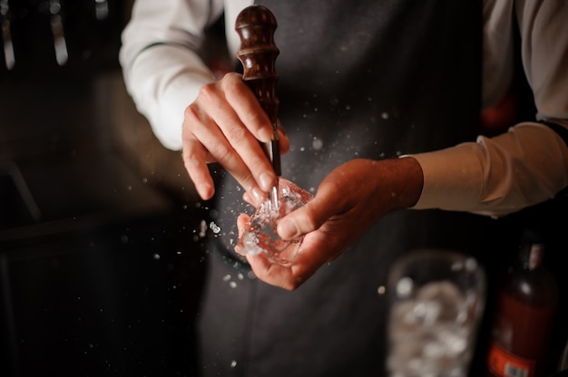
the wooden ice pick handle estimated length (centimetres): 14.0
